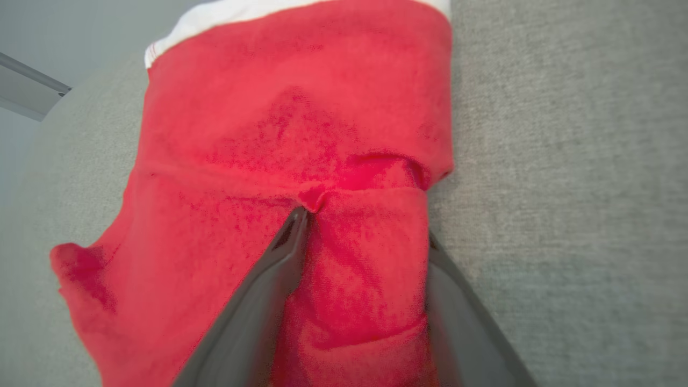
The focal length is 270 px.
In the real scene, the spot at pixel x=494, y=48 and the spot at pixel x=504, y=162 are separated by 1.8 inches, point to point.
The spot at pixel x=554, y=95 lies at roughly 3.2 inches from the camera.
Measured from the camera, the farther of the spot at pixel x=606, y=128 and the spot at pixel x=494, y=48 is the spot at pixel x=494, y=48.
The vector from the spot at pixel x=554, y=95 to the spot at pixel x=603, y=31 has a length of 1.1 inches.
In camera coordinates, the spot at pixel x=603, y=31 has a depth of 3.1 inches.
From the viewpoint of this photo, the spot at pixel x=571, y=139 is 3.0 inches away.
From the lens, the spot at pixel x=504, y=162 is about 3.2 inches away.
